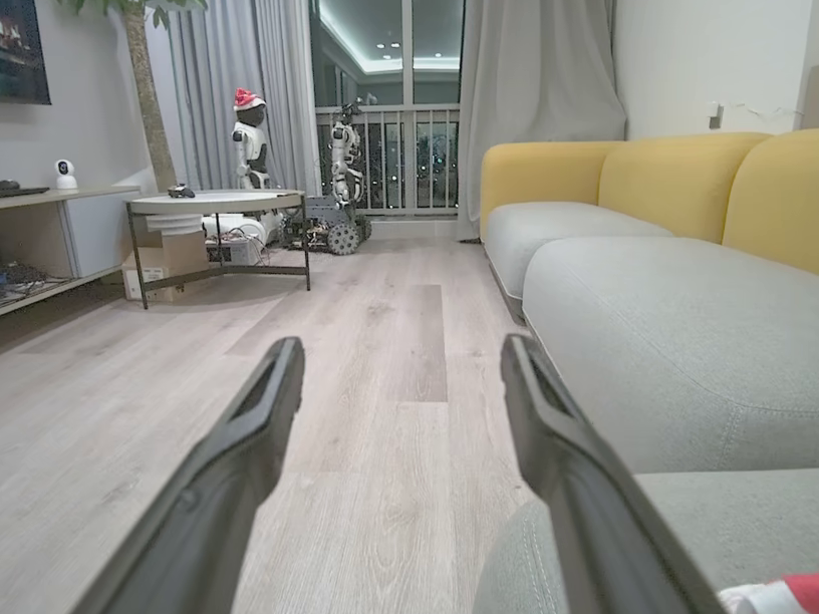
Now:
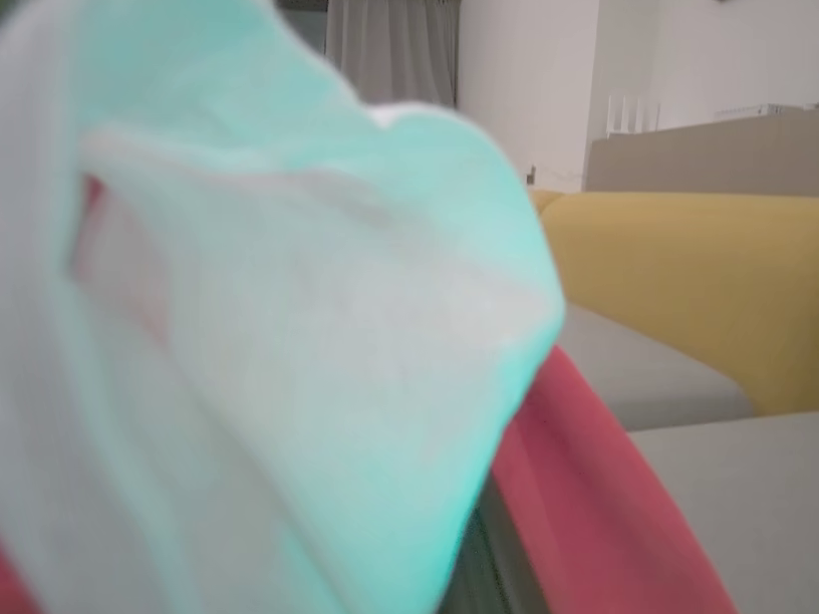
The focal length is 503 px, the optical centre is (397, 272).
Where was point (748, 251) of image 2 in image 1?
out of view
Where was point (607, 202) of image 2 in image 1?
out of view
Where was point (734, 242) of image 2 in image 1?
out of view
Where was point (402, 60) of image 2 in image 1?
out of view
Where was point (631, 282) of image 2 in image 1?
out of view
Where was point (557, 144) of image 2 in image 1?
[754, 77]
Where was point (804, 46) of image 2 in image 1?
out of view
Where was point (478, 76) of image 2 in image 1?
[640, 9]
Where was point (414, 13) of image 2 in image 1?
out of view
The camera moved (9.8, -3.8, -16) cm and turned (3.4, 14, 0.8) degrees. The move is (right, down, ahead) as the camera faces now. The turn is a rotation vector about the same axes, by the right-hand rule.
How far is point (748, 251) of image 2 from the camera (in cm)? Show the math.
Same point in image 1: out of view, so can't triangulate
Depth ≈ 96.5 cm
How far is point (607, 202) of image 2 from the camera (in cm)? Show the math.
Same point in image 1: out of view, so can't triangulate
Depth ≈ 154.4 cm
